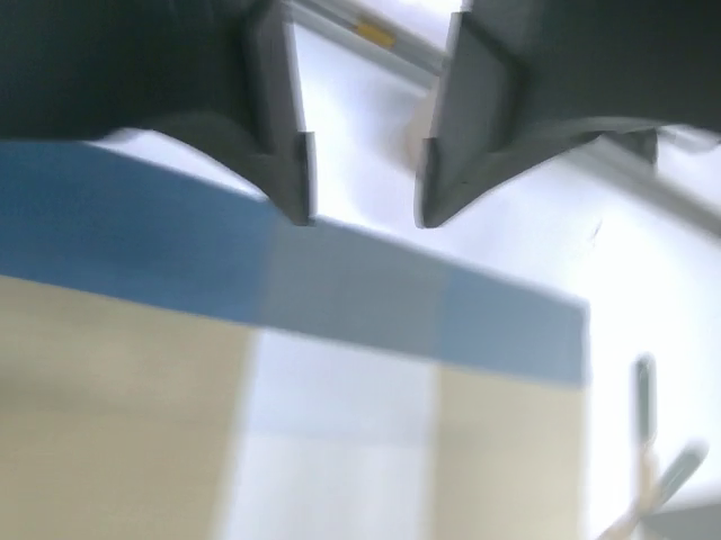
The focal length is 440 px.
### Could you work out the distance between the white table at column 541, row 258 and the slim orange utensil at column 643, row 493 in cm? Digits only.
23.0

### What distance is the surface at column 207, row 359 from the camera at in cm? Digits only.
26.1

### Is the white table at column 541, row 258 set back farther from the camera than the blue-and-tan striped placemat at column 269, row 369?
Yes.

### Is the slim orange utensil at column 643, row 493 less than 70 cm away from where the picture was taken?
Yes.

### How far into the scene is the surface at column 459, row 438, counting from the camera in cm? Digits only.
32.1

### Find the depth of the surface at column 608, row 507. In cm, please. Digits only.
37.2

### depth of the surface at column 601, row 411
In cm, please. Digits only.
39.6

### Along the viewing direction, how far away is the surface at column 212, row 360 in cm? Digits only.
26.2

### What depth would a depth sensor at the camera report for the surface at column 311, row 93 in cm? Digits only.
34.6

